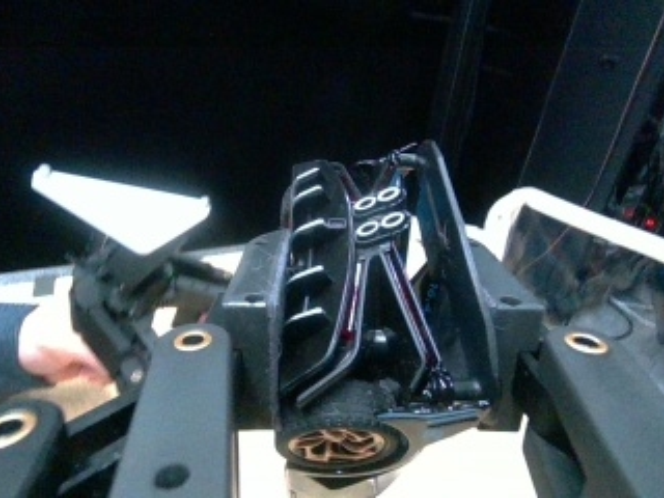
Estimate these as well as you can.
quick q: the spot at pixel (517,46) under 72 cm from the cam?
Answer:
No.
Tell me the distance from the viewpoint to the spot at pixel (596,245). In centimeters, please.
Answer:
34.5
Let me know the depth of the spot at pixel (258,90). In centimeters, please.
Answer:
116.0
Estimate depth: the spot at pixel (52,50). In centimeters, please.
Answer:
91.8
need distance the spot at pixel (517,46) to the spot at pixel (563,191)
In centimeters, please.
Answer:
45.5
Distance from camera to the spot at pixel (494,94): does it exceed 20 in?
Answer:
Yes.
